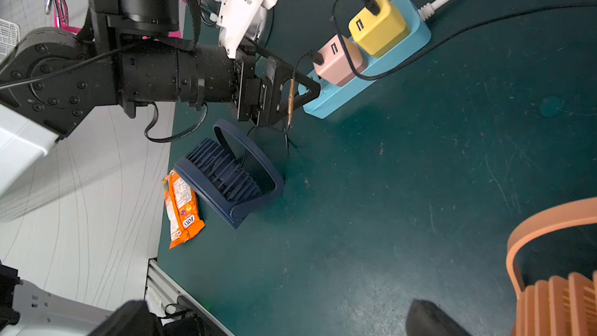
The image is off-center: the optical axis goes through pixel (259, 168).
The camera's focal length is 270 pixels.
Q1. In m, how far is the yellow adapter from the fingertips along x, y and z, given camera axes x right, y down, z forward? Positive values mean it lies in that axis's positive direction from the fingertips.
A1. (0.107, -0.170, 0.169)

Q2. Give the 3D coordinates of the light-blue power strip relative to the camera origin, in m, with the axis convention x right, y down, z forward.
A2. (0.084, -0.079, 0.336)

